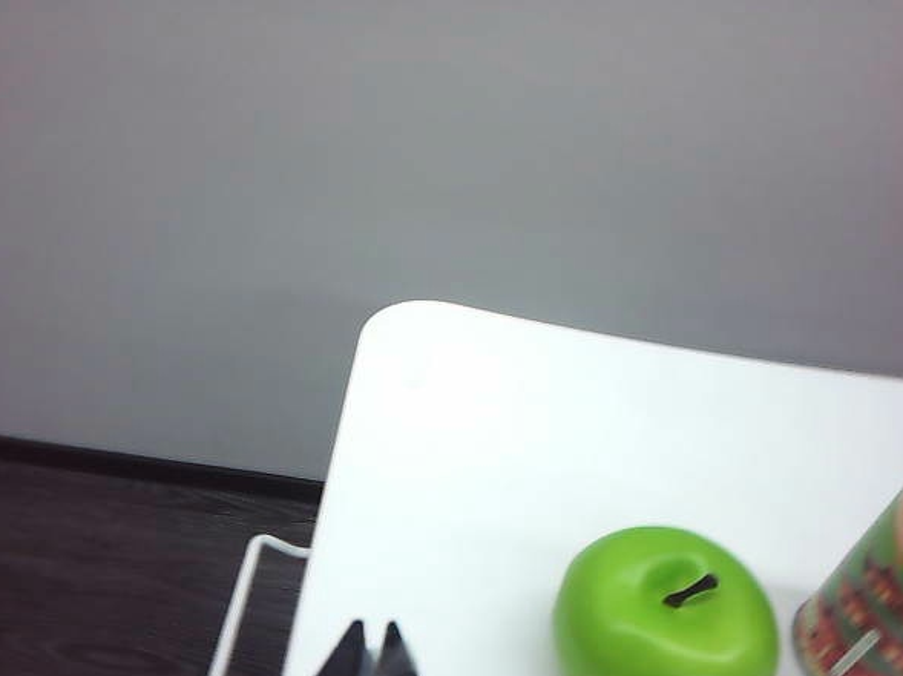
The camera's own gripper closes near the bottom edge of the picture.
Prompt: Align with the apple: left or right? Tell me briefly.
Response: The apple is positioned to the gripper's right.

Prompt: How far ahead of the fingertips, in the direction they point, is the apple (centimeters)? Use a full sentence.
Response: The approach depth from the fingertips to the apple is about 10.1 centimeters.

